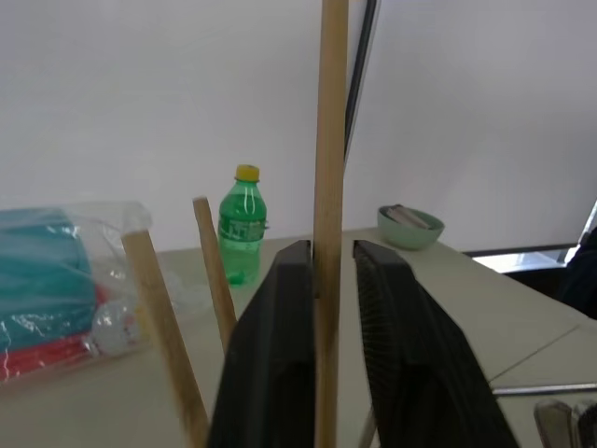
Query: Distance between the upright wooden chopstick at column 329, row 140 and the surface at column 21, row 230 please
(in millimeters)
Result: 342 mm
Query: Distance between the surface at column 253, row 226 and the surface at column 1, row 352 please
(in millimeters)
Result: 254 mm
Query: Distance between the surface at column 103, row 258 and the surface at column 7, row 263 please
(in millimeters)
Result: 78 mm
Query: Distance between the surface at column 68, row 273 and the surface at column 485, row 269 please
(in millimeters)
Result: 685 mm
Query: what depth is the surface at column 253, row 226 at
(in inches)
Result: 17.2 in
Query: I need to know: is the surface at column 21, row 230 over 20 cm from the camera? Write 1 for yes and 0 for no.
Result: 1
